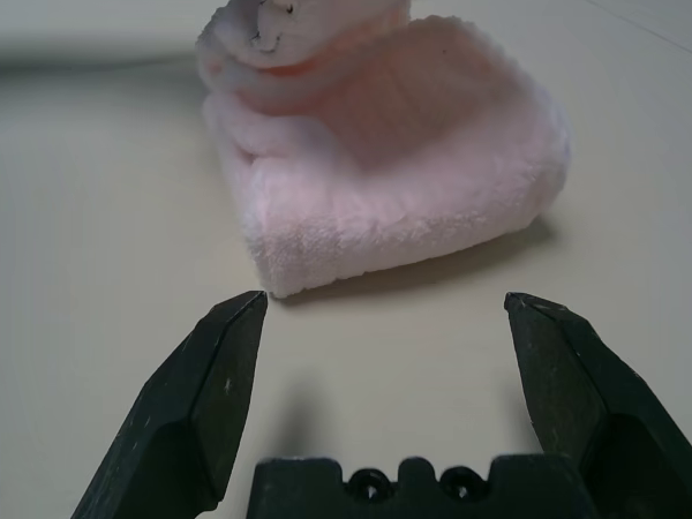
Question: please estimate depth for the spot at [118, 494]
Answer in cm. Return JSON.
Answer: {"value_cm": 6.2}

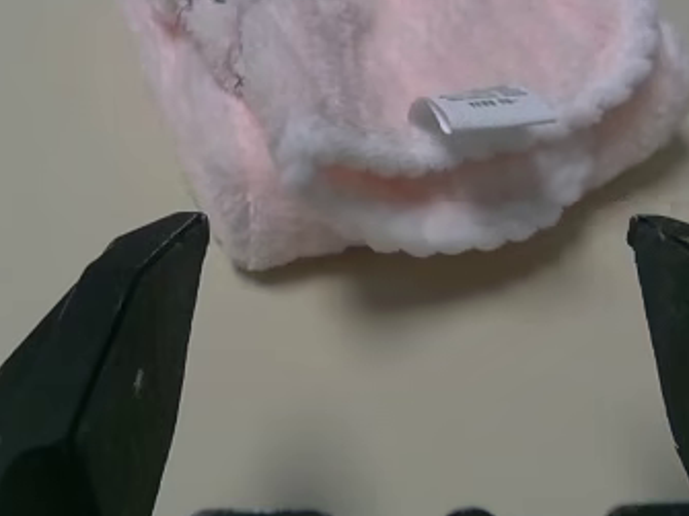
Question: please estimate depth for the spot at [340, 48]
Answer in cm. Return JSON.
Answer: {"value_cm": 19.0}

